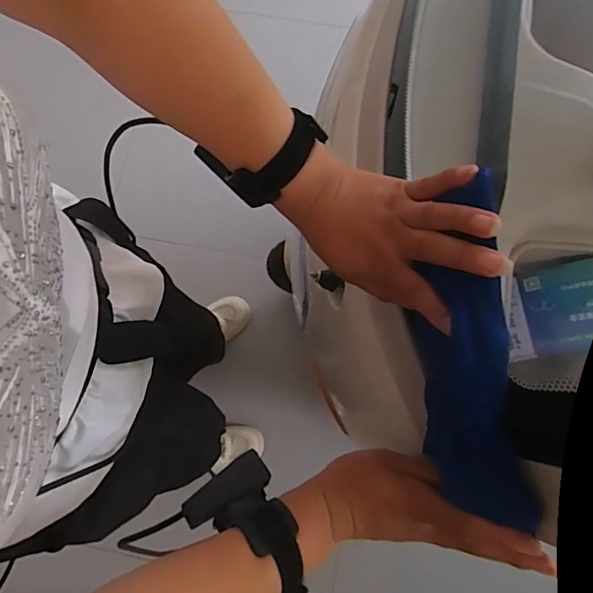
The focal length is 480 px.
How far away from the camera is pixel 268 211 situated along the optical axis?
4.378ft

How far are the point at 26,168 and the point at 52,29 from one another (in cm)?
9.6

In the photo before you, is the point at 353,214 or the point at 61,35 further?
the point at 353,214

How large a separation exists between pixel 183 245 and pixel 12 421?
1.23 m

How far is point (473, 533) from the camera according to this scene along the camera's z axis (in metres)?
0.32

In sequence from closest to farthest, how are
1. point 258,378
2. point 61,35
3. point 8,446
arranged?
point 8,446 < point 61,35 < point 258,378

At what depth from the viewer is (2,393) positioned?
0.19m

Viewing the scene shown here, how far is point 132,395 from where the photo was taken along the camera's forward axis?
0.38 m

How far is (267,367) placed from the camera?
149.7 centimetres

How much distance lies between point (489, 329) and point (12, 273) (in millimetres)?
245

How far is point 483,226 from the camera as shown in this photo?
283 millimetres

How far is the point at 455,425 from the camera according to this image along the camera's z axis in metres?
0.34

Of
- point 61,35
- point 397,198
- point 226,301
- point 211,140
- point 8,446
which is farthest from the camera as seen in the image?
point 226,301

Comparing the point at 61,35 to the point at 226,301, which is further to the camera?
the point at 226,301

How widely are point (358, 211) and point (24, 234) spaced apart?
22.1 cm

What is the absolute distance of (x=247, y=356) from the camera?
152.1 centimetres

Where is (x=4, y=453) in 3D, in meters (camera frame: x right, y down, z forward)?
(-0.113, 0.061, 0.187)

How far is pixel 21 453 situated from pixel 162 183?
1.24 metres

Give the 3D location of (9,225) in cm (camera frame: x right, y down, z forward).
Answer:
(-11.7, -2.9, 19.7)

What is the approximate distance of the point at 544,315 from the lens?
53.1cm

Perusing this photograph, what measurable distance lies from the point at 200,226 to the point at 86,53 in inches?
43.94

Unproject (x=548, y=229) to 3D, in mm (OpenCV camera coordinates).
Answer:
(263, -70, 504)

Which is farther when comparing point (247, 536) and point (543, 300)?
point (543, 300)
